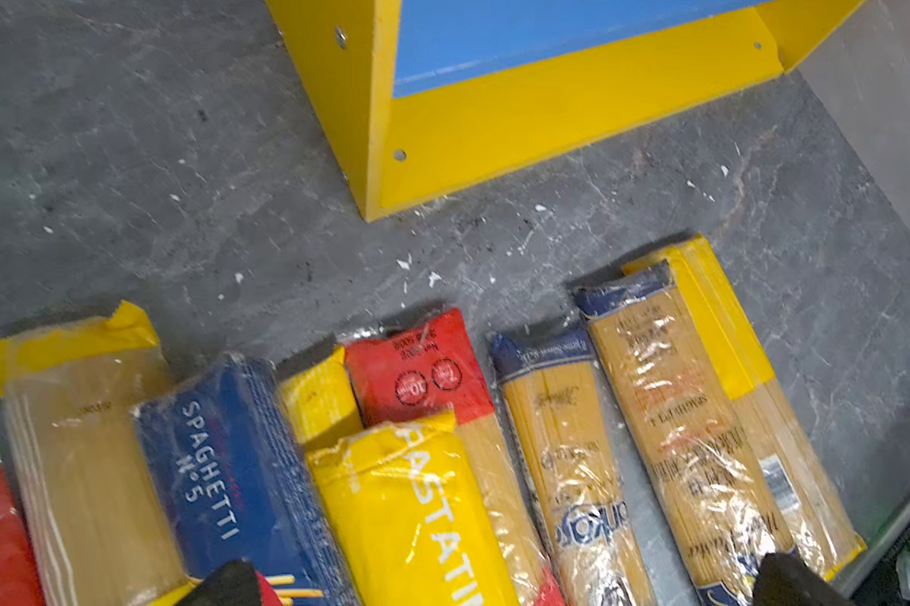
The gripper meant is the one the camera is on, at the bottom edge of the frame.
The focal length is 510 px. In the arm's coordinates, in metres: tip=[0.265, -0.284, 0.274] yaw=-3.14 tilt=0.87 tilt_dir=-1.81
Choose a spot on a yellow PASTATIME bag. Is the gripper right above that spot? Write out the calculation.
Yellow PASTATIME bag: at (437, 546)
Going straight down, the gripper lands at: (402, 541)
Error right in the picture ≈ 0.019 m
Error up in the picture ≈ -0.002 m
Picture right, in the arm's axes = (cos(yaw), sin(yaw)) = (cos(-3.14), sin(-3.14)) = (-1.000, -0.002)
Picture up, in the arm's axes = (-sin(yaw), cos(yaw)) = (0.002, -1.000)
Move = error right × picture right + error up × picture up = 0.019 × (-1.000, -0.002) + (-0.002) × (0.002, -1.000) = (-0.019, 0.002) m
Goal = tip + move = (0.265, -0.284) + (-0.019, 0.002) = (0.246, -0.282) m
Distance to move = √((-0.019)² + 0.002²) = 0.019 m
Lined up (within 0.02 m)? 0.019 < 0.02, so yes
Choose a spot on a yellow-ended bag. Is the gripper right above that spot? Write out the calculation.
Yellow-ended bag: at (321, 403)
Going straight down, the gripper lands at: (402, 541)
Error right in the picture ≈ -0.052 m
Error up in the picture ≈ 0.073 m
Picture right, in the arm's axes = (cos(yaw), sin(yaw)) = (cos(-3.14), sin(-3.14)) = (-1.000, -0.002)
Picture up, in the arm's axes = (-sin(yaw), cos(yaw)) = (0.002, -1.000)
Move = error right × picture right + error up × picture up = -0.052 × (-1.000, -0.002) + 0.073 × (0.002, -1.000) = (0.052, -0.073) m
Goal = tip + move = (0.265, -0.284) + (0.052, -0.073) = (0.317, -0.357) m
Distance to move = √(0.052² + (-0.073)²) = 0.090 m
Lined up (within 0.02 m)? 0.090 ≥ 0.02, so no
